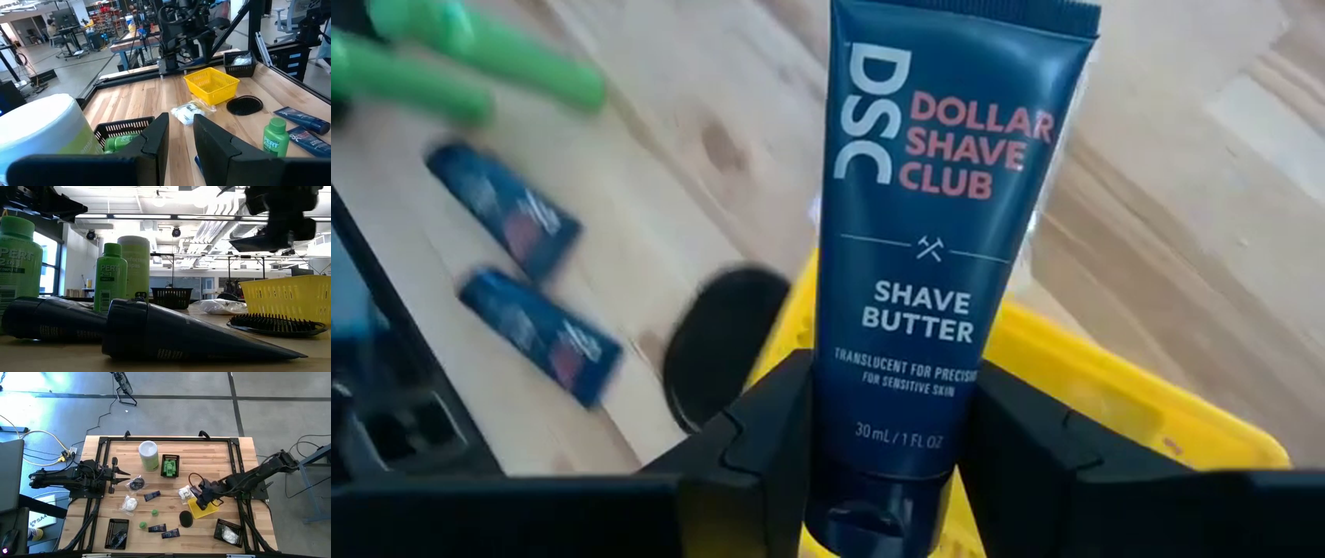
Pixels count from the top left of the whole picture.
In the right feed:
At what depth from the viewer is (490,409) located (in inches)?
12.63

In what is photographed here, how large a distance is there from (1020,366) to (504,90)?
34.3cm

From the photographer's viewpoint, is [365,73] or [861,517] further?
[365,73]

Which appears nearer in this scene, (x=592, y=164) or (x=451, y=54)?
(x=451, y=54)

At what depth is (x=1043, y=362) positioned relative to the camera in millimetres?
203

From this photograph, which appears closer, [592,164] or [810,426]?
[810,426]

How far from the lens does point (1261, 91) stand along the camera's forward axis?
0.181m

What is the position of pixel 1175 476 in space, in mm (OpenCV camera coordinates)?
(29, 17, 43)

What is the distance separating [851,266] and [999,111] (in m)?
0.031

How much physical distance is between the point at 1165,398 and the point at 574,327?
0.945 ft

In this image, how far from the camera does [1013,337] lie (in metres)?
0.203

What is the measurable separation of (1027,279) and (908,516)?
0.146 meters

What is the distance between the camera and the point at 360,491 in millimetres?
34

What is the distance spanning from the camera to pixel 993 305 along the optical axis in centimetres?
8.0

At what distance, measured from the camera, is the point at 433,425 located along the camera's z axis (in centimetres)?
30.6

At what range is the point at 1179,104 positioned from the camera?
0.190 metres

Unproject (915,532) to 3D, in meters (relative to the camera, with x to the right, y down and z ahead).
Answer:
(0.013, 0.044, 0.086)
